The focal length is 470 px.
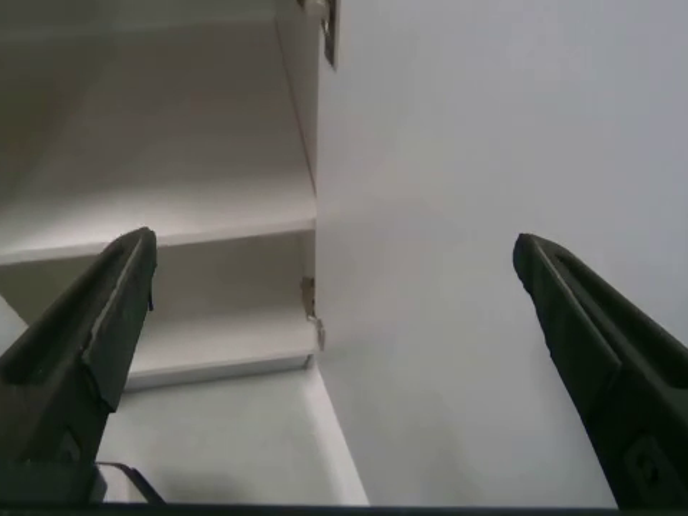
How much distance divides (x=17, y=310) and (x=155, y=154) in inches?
10.60

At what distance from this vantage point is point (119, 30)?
2.083ft

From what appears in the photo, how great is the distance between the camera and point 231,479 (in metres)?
0.671

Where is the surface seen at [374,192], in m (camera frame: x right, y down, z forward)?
(0.021, -0.047, 0.335)

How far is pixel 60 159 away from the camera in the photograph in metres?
0.504

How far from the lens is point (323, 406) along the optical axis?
0.733 m

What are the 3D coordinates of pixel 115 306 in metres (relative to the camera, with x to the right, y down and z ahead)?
(-0.046, 0.010, 0.091)

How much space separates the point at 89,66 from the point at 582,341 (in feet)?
2.252

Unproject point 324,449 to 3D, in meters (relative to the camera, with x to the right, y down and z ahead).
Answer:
(-0.030, 0.284, 0.698)

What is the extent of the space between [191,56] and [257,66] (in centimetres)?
9.6

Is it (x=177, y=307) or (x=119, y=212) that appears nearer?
(x=119, y=212)

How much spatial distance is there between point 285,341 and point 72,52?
1.646 feet

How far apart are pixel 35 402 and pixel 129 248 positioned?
0.150ft

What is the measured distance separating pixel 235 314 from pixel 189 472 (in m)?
0.242

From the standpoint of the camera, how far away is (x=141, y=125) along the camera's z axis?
21.34 inches

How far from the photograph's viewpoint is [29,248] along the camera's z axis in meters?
0.450

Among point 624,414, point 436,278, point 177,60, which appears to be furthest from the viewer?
point 177,60

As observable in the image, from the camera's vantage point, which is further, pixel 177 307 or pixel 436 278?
pixel 177 307

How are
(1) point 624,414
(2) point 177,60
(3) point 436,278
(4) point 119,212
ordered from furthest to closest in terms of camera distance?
(2) point 177,60, (4) point 119,212, (3) point 436,278, (1) point 624,414

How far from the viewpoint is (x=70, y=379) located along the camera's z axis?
0.074 m

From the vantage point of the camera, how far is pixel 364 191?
1.163ft

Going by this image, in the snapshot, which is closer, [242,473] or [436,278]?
[436,278]

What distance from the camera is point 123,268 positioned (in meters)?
0.099
